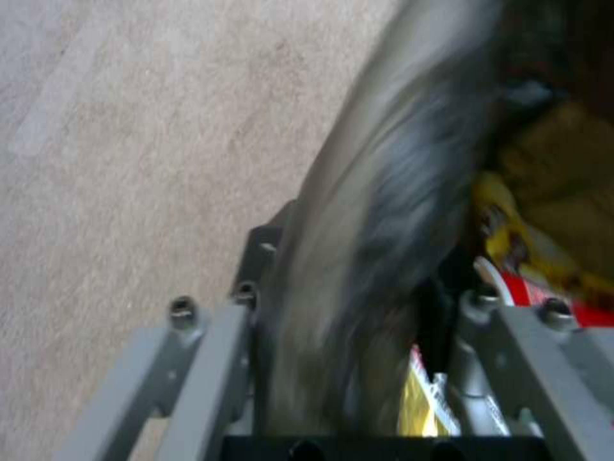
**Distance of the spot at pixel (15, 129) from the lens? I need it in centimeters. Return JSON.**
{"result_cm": 44.6}

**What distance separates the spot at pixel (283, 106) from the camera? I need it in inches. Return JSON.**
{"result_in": 17.5}

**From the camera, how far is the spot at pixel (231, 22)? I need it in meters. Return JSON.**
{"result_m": 0.495}

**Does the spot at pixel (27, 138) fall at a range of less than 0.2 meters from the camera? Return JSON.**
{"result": false}

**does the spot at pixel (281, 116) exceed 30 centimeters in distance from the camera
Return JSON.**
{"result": true}

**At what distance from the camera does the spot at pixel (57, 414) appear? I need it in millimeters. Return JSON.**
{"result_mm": 339}

